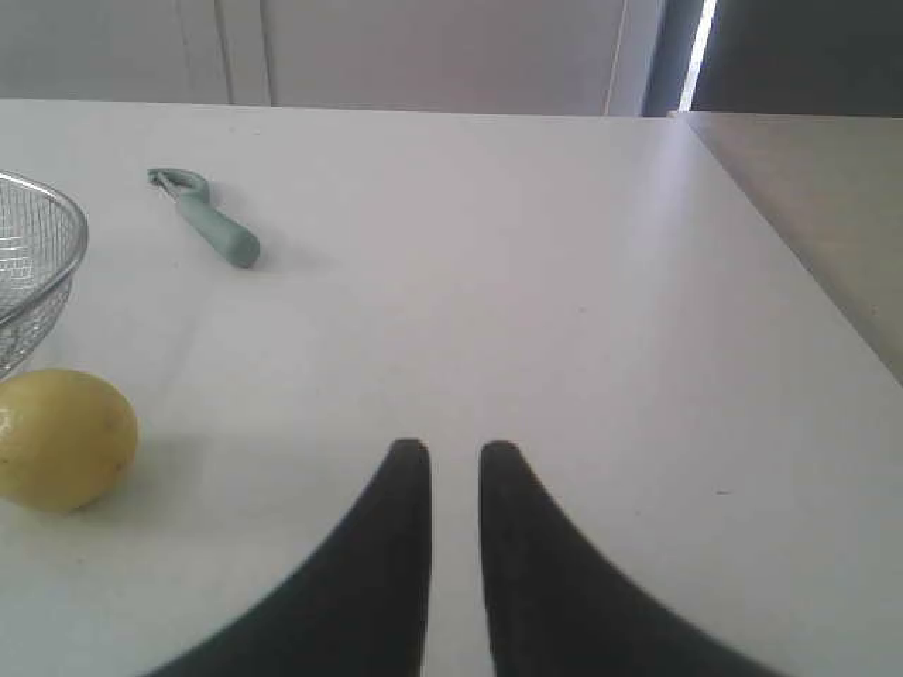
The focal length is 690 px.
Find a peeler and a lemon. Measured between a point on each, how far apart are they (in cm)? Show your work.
Peeler: at (206, 215), depth ≈ 47.9 cm
Lemon: at (64, 439), depth ≈ 28.2 cm
Difference in the image plane ≈ 11.8 cm
Depth difference = 47.9 - 28.2 = 19.7 cm
Straight-line distance = sqrt(difference in the image plane^2 + depth difference^2) = sqrt(11.8^2 + 19.7^2) = 23.0 cm
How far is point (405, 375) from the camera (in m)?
0.38
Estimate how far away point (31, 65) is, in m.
1.03
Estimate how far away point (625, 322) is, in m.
0.43
